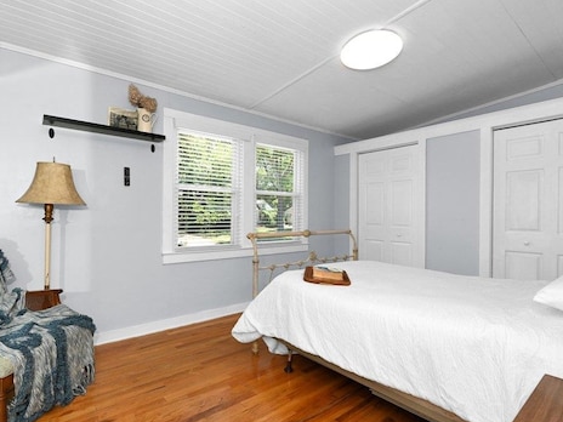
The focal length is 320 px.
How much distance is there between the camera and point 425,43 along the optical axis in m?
2.62

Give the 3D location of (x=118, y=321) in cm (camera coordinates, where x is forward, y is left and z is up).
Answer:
(293, 148, -101)

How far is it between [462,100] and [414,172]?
0.93 meters

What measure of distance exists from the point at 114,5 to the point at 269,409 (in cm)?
266

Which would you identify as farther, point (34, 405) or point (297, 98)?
point (297, 98)

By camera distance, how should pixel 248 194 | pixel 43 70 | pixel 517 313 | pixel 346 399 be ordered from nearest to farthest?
pixel 517 313
pixel 346 399
pixel 43 70
pixel 248 194

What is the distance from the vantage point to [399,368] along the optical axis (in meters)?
1.56

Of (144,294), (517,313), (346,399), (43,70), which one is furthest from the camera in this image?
(144,294)

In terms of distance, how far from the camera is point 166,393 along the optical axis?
80.4 inches

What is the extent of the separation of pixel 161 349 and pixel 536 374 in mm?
2539

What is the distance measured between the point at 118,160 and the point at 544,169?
13.0 feet

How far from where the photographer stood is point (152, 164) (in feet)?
10.3

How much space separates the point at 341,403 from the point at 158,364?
140 cm

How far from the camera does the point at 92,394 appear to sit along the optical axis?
202 cm

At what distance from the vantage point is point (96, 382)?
2.17m

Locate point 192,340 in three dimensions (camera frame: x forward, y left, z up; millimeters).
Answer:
(2919, 809, -1174)

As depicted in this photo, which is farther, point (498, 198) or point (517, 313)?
point (498, 198)

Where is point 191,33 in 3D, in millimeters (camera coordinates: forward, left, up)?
(2423, 668, 1310)

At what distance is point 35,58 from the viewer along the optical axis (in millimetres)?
2584

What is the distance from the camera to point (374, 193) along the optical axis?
4396mm

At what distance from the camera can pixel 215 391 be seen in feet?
6.79

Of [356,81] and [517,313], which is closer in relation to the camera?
[517,313]

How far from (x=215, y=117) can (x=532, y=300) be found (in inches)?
124
